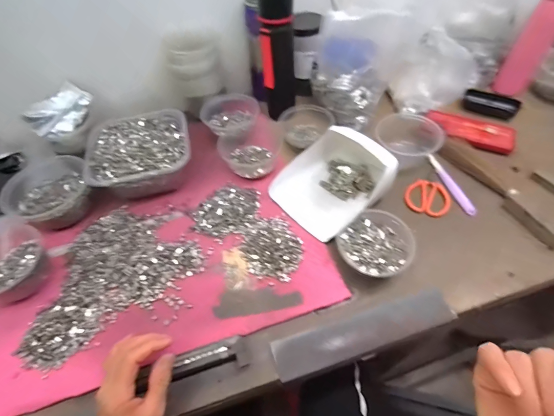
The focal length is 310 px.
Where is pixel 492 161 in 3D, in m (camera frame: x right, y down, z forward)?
(0.400, -0.086, 0.568)

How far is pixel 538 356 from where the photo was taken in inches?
8.62

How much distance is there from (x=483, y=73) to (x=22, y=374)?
990 mm

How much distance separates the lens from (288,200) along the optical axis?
530 mm

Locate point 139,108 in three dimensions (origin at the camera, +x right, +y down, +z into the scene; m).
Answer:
(-0.266, -0.191, 0.591)

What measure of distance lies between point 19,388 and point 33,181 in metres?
0.329

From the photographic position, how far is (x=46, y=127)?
0.598 m

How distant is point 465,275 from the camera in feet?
1.466

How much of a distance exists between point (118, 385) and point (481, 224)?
1.817 feet

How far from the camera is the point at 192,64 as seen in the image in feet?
1.874

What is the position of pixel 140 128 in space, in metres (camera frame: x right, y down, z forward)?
(-0.257, -0.149, 0.576)

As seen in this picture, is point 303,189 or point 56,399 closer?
point 56,399

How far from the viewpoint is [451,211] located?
51.5 cm

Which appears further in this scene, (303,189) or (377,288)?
(303,189)

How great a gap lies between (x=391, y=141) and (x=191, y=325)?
1.534ft

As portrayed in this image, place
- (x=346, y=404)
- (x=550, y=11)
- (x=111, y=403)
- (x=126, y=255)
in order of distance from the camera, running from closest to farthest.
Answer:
(x=111, y=403)
(x=126, y=255)
(x=346, y=404)
(x=550, y=11)

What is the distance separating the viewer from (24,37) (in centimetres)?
54.9

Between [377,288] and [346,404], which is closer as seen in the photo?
[377,288]

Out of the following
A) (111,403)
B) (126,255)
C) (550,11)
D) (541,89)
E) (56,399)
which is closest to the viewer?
(111,403)

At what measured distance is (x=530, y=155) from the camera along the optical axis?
1.870 feet

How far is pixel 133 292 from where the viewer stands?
17.71 inches

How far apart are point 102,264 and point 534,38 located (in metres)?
0.921

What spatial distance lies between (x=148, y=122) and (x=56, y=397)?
44.4 centimetres
